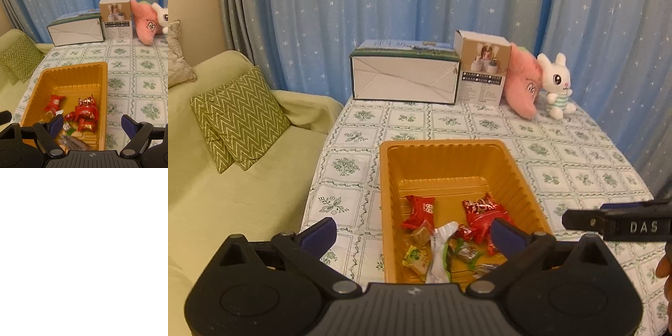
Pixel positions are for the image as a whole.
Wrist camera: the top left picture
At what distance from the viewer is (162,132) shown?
74 millimetres

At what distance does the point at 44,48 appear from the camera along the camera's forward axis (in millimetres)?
1194

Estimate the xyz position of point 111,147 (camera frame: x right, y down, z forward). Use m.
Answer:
(0.061, 0.144, 0.248)

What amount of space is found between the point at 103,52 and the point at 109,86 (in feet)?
0.615

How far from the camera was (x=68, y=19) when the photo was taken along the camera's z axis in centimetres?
55.2

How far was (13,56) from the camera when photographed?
3.451 ft

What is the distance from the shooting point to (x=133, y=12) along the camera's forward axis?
44.0cm

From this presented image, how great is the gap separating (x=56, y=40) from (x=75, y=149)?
1.816 feet

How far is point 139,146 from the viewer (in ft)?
0.194

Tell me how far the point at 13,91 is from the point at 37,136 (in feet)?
3.887

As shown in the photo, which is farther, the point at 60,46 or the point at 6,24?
the point at 6,24

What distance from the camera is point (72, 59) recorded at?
0.514 m

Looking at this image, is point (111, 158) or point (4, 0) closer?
point (111, 158)

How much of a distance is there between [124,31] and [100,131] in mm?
462

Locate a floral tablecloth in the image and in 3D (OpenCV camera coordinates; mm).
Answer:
(167,88), at (242, 12, 302)

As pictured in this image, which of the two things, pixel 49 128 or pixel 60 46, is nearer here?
pixel 49 128

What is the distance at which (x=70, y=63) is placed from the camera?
49.9 centimetres

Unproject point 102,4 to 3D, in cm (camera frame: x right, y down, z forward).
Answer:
(7.4, -33.8, 44.2)
